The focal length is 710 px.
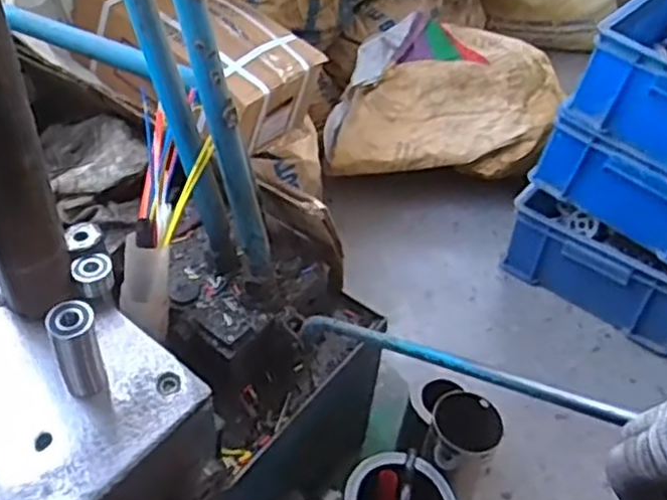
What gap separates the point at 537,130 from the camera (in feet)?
4.45

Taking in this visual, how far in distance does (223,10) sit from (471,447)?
767mm

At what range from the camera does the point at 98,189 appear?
79.7 cm

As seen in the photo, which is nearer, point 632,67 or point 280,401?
point 280,401

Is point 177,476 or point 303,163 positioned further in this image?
point 303,163

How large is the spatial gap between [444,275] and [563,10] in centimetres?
88.2

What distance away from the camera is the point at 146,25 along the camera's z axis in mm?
576

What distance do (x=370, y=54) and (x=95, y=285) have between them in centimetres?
100.6

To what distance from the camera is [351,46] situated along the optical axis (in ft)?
4.91

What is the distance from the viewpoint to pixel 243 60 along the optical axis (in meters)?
1.09

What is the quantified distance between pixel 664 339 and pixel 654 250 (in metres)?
0.16

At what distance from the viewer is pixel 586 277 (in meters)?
1.22

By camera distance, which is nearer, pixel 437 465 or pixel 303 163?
pixel 437 465

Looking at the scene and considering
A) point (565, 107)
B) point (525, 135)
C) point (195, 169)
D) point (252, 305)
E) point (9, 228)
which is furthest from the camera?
point (525, 135)

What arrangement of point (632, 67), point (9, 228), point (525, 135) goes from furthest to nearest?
point (525, 135), point (632, 67), point (9, 228)

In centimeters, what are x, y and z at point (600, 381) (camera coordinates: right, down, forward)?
(39.5, 19.5, 116.2)

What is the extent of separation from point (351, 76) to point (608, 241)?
0.59 meters

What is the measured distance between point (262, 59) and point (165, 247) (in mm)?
522

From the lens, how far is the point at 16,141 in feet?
1.58

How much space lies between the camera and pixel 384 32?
58.83 inches

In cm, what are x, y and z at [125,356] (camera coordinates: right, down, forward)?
(-17.6, 8.9, 58.4)

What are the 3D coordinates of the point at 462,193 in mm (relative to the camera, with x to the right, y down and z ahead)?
(242, -113, 1417)

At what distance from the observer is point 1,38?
437mm
